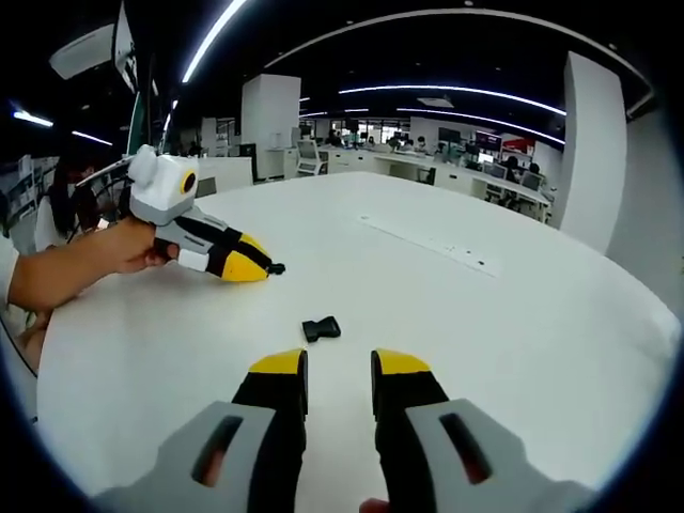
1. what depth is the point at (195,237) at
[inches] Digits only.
7.9
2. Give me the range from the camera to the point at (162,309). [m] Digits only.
0.178
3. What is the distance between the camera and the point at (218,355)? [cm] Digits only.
14.6
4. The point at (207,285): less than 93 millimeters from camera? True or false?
false
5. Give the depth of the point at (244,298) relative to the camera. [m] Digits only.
0.210
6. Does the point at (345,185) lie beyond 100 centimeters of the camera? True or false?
false
